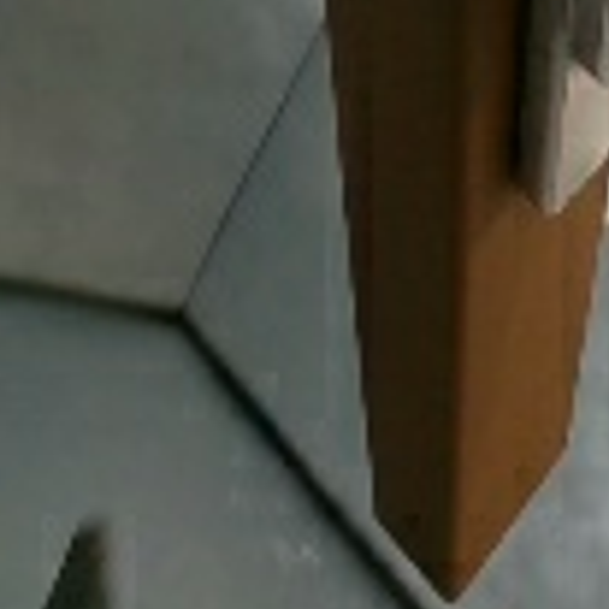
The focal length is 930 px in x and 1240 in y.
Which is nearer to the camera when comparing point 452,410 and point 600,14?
point 600,14

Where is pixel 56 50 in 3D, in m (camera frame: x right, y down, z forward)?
(-0.110, -0.087, 0.440)

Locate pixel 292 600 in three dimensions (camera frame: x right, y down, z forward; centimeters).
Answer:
(-0.3, 8.4, 35.9)

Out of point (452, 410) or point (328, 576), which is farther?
point (328, 576)

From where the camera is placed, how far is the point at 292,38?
0.575 m

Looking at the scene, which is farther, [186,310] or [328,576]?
[186,310]

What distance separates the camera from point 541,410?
19.8 centimetres

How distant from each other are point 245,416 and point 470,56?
348 mm

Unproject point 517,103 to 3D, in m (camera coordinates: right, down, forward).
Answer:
(0.031, -0.022, 0.131)

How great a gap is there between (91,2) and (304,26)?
0.165 meters

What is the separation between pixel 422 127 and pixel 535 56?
1.8 cm

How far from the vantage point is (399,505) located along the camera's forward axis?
0.697 feet

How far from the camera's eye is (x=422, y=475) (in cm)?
19.4

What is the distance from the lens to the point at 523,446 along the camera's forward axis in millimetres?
200

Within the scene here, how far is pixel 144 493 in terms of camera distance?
361mm

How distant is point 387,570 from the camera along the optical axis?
0.400 m

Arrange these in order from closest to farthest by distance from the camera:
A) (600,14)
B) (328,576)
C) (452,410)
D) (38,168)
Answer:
(600,14)
(452,410)
(328,576)
(38,168)

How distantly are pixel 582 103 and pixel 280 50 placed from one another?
45.0cm

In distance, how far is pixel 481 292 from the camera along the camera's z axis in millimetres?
152

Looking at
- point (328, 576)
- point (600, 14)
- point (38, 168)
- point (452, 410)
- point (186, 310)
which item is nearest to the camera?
point (600, 14)

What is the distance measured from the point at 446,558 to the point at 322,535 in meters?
0.206

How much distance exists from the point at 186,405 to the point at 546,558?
169mm

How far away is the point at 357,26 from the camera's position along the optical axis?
0.130 m
